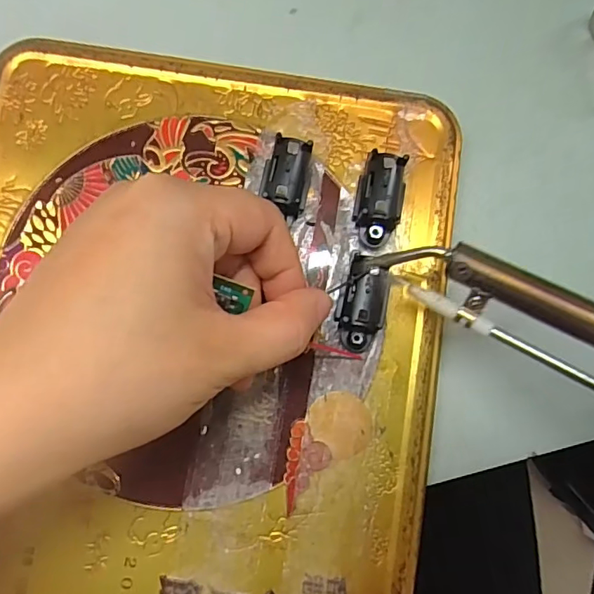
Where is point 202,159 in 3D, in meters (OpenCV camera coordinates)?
(-0.037, -0.054, 0.205)

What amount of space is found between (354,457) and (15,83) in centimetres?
19.7

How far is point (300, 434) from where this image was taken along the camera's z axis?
191 millimetres

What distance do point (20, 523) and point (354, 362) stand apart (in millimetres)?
133

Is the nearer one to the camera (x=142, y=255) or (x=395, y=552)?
(x=142, y=255)

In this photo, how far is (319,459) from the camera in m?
0.19

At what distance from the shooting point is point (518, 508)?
39.4cm

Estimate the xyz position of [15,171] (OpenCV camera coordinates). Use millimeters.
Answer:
(-110, -49, 203)

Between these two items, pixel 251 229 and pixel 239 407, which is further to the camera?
pixel 239 407

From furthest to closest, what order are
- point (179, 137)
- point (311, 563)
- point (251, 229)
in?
point (179, 137) > point (311, 563) > point (251, 229)

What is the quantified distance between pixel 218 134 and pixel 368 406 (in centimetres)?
12.0

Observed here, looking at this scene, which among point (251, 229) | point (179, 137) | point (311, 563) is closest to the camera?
point (251, 229)

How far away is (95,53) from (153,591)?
20.6cm

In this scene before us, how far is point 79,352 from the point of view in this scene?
0.406ft

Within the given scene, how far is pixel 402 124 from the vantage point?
0.21m

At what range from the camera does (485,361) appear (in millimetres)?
211

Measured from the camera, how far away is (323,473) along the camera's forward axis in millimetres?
189

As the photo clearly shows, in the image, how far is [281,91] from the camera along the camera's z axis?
0.686 ft

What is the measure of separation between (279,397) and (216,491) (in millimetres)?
40

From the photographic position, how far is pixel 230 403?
192mm

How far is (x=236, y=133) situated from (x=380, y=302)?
0.09m

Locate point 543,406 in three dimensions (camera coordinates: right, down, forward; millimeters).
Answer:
(100, 44, 212)

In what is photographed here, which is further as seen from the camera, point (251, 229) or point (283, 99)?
point (283, 99)
